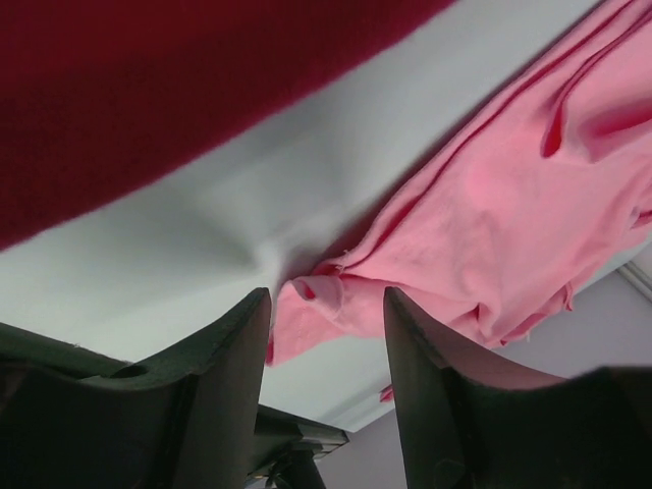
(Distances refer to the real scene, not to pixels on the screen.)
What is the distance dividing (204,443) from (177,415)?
16 millimetres

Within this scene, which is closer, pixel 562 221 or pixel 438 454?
pixel 438 454

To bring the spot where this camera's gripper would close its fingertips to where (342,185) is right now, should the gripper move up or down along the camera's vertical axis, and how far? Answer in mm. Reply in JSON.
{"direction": "up", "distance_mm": 38}

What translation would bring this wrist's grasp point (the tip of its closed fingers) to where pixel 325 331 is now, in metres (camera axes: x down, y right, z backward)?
(0.030, 0.000, -0.067)

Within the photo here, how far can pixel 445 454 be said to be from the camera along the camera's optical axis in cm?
7.3

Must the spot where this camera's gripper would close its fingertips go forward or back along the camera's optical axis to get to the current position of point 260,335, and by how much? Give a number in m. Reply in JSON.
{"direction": "back", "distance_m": 0.023}

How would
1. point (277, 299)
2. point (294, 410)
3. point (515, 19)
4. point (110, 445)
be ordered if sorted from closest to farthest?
point (110, 445)
point (515, 19)
point (277, 299)
point (294, 410)

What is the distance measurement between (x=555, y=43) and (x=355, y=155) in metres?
0.080

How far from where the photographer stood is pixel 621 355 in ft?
2.731

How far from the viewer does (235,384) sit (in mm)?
95

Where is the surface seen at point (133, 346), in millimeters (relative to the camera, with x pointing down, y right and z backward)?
(42, -79, -160)

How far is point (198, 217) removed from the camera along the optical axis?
120mm

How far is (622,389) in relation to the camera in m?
0.034

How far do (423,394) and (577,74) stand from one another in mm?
135

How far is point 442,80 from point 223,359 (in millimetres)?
103

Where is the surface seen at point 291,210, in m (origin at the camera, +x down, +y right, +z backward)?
(-0.011, -0.013, -0.140)

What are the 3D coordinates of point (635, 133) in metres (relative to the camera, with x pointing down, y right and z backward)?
(-0.052, 0.147, -0.190)

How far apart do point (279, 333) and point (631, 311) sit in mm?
967

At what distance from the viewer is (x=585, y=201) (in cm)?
29.2

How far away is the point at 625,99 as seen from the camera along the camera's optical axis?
0.181m

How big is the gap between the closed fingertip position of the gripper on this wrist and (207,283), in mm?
44

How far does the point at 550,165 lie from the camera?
0.205 m

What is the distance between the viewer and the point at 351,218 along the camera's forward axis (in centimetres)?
16.2

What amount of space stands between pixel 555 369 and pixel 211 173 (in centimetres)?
94.1

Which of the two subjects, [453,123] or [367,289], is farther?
[367,289]

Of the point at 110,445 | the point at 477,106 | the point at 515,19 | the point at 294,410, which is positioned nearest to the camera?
the point at 110,445

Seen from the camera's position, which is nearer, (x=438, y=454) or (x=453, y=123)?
(x=438, y=454)
